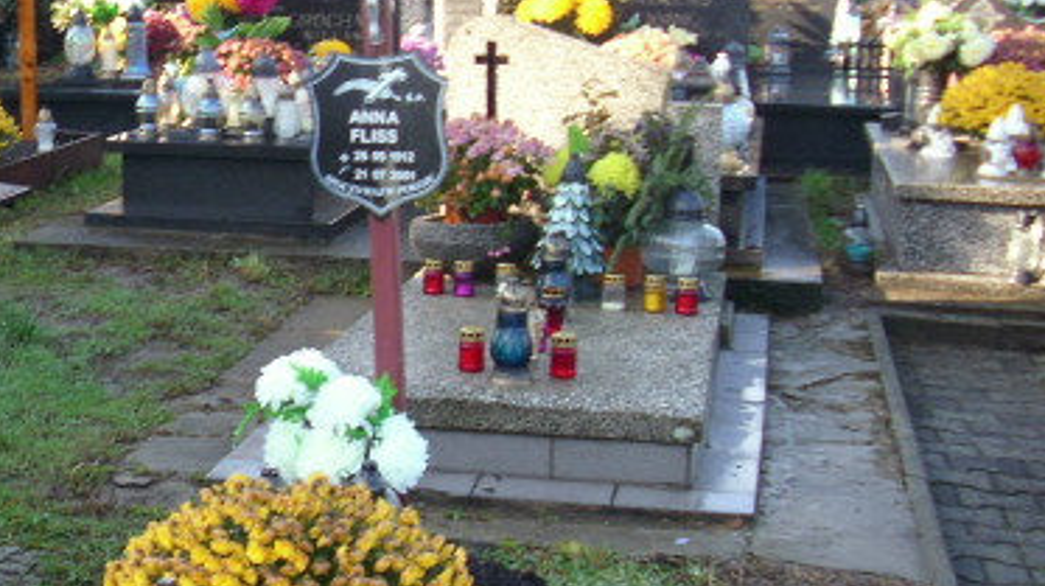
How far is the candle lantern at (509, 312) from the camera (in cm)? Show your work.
Opposite edges: (511, 264), (511, 373)
Physical span ≈ 29.1 cm
Apparent span = 373 − 264 = 109 px
Focal length ≈ 1920 px
Distance from the camera = focal length × physical span ÷ apparent span = 1920 × 29.1 ÷ 109 = 512.6 cm
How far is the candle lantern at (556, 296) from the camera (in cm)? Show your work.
Opposite edges: (552, 236), (557, 332)
Physical span ≈ 29.5 cm
Apparent span = √((557 − 552)² + (332 − 236)²) = 96 px
Distance from the camera = focal length × physical span ÷ apparent span = 1920 × 29.5 ÷ 96 = 590.0 cm
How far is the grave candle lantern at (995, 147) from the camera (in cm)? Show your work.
Opposite edges: (1005, 117), (995, 178)
Physical span ≈ 25.5 cm
Apparent span = √((1005 − 995)² + (178 − 117)²) = 62 px
Distance from the camera = focal length × physical span ÷ apparent span = 1920 × 25.5 ÷ 62 = 789.7 cm
